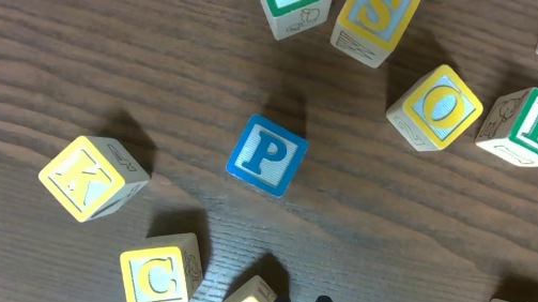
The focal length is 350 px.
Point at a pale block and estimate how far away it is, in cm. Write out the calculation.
Position in the image: (160, 263)
Opposite edges: (123, 277), (200, 266)
Size in the image = √((200 - 123)² + (277 - 266)²) = 78 px
Physical size ≈ 3.8 cm
Distance from the camera = focal length × physical size / size in the image = 350 × 3.8 / 78 = 17.1 cm
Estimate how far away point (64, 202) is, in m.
0.161
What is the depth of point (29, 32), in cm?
18.4
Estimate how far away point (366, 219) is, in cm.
19.8
